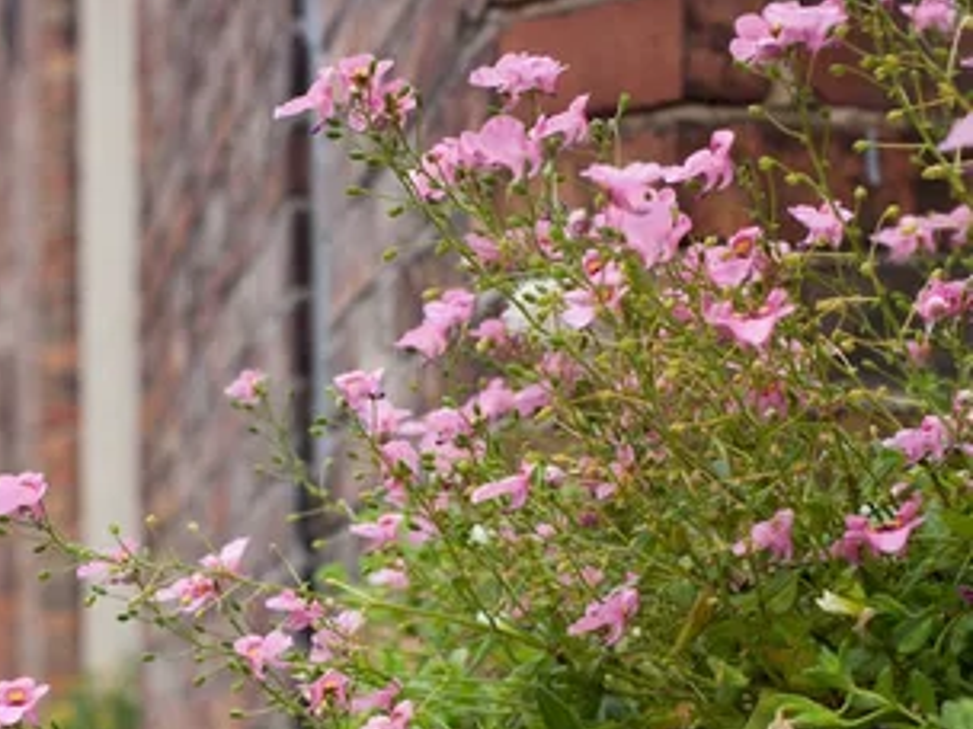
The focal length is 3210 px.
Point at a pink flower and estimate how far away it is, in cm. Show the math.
Pixel: (356, 94)
Edge pixels: (276, 110), (414, 91)
Apparent span = √((414 - 276)² + (110 - 91)²) = 139 px
Actual span ≈ 3.6 cm
Distance from the camera = focal length × actual span / apparent span = 3210 × 3.6 / 139 = 83.1 cm
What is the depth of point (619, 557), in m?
0.816
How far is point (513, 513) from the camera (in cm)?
82.4
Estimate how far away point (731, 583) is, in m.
0.810
